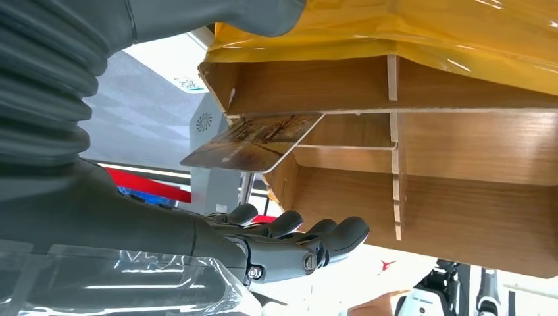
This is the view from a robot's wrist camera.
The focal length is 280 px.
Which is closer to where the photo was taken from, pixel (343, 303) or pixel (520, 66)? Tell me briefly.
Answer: Pixel (520, 66), by the look of it.
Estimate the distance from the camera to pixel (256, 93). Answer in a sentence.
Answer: The depth is 16.9 cm.
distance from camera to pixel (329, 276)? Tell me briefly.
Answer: Estimated at 69.8 cm.
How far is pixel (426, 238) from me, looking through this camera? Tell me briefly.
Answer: Approximately 21.0 cm.
